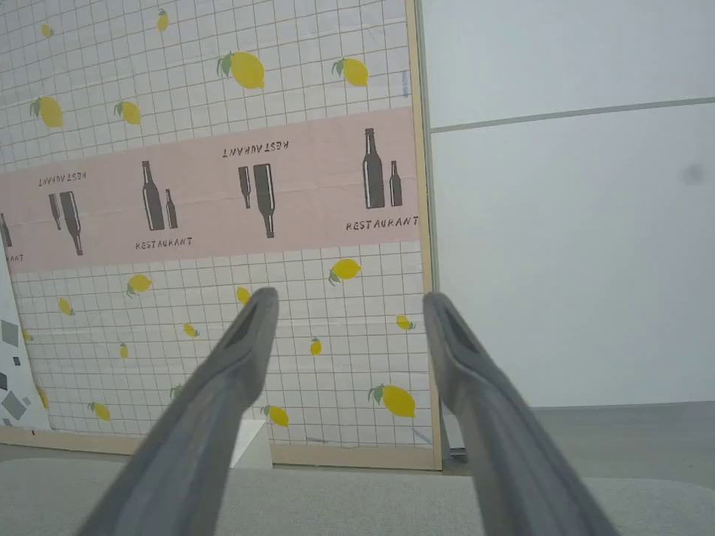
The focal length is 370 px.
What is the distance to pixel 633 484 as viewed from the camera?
43.4 centimetres

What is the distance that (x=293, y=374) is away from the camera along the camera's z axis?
0.989m

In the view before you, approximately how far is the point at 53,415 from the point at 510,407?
1.567 m

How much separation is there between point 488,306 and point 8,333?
1514mm

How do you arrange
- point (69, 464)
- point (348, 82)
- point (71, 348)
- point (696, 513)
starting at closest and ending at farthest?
point (696, 513)
point (69, 464)
point (348, 82)
point (71, 348)

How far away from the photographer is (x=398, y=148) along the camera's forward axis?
33.99 inches

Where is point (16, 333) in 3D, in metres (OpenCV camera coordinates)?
(-1.103, 0.214, 1.110)

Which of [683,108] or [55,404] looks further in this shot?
[55,404]

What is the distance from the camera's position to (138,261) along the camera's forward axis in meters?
1.001

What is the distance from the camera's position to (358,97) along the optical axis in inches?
33.72

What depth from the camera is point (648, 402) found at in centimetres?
105.0

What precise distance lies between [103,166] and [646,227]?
145.5cm

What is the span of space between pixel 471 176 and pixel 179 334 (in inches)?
36.44

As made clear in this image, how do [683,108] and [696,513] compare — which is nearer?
[696,513]

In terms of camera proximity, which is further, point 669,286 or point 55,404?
point 55,404

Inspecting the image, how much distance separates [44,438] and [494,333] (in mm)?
1528

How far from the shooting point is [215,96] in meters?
0.896

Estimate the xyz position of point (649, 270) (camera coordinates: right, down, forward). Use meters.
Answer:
(0.770, 0.007, 0.996)

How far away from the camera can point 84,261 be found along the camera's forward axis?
40.39 inches

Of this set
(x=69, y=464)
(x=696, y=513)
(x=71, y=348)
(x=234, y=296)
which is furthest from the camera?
(x=71, y=348)

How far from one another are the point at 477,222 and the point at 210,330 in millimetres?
796

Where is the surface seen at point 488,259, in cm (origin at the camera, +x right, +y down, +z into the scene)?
(36.7, -2.3, 104.7)

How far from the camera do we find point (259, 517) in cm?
41.2
